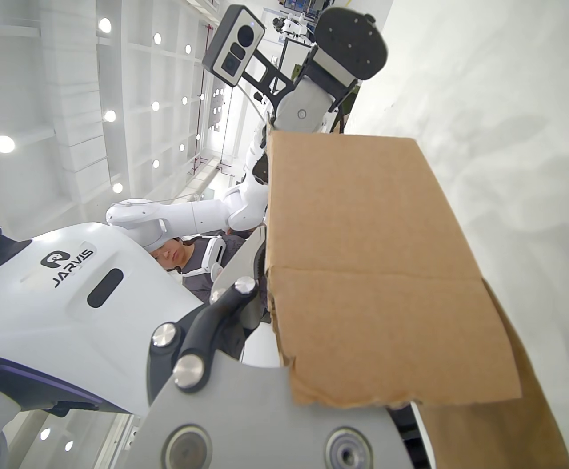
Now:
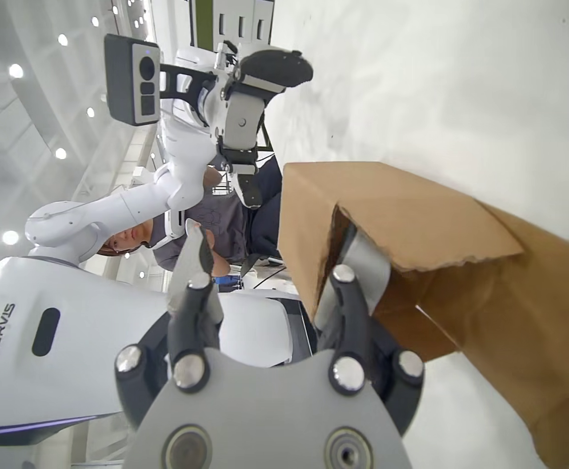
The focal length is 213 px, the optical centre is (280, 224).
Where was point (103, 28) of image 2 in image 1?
[189, 107]
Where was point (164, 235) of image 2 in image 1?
[199, 267]
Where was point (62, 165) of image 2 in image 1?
[113, 198]
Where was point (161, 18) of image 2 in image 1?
[235, 111]
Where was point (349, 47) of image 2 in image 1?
[423, 119]
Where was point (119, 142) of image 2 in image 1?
[168, 192]
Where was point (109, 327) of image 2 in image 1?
[156, 308]
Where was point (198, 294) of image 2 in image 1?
on the gripper
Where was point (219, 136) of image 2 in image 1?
moved
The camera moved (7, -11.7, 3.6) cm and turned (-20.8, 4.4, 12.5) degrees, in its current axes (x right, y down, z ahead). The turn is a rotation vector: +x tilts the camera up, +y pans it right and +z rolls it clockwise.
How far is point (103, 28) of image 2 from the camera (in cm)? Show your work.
Match in image 1: (189, 107)
Lens distortion: too large to triangulate
Depth by eye ≈ 442.9 cm
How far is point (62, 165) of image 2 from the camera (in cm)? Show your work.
Match in image 1: (113, 198)
Lens distortion: too large to triangulate
Depth by eye ≈ 386.1 cm
